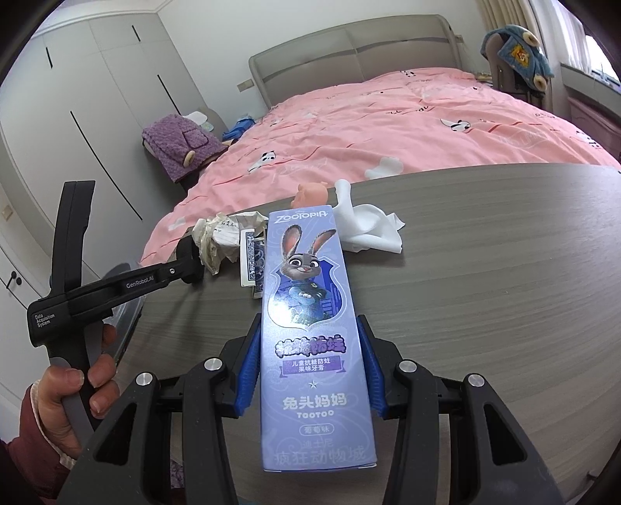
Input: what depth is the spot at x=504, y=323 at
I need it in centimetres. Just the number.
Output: 10.9
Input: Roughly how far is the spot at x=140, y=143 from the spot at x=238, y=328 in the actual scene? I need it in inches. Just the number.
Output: 72.0
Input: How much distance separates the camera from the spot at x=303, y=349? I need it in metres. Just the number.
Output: 0.094
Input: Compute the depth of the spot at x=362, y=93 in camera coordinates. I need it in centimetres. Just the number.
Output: 109.3
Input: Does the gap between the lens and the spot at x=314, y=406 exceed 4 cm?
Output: Yes.
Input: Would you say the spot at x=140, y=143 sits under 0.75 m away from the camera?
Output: No.
